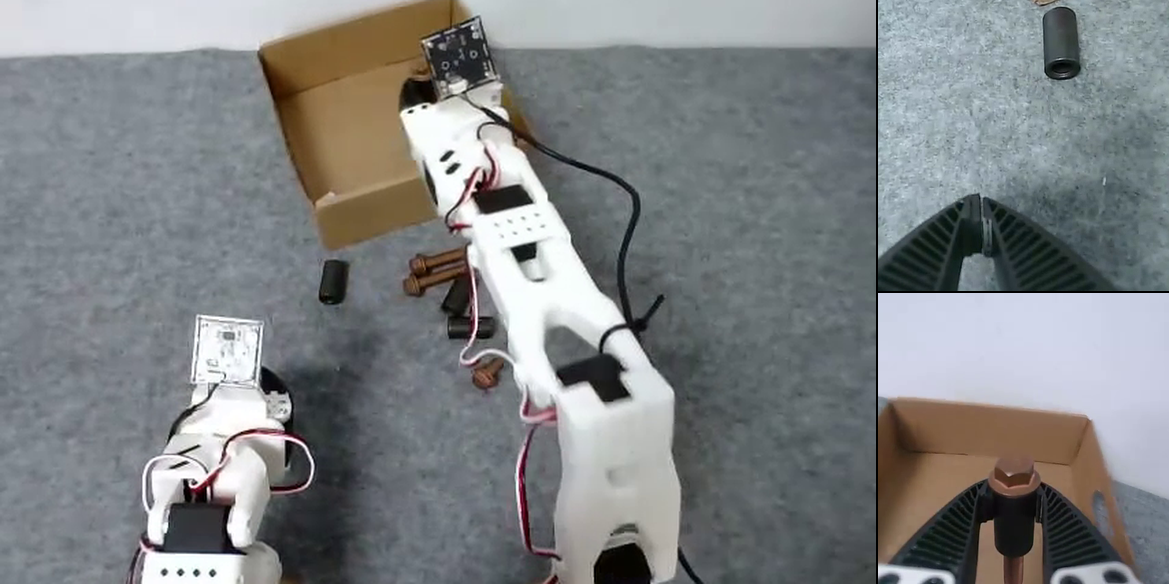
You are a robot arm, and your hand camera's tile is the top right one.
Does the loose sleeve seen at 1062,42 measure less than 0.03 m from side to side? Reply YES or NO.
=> YES
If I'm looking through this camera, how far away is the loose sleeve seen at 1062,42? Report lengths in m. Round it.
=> about 0.19 m
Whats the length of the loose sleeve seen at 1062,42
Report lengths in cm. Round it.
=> about 4 cm
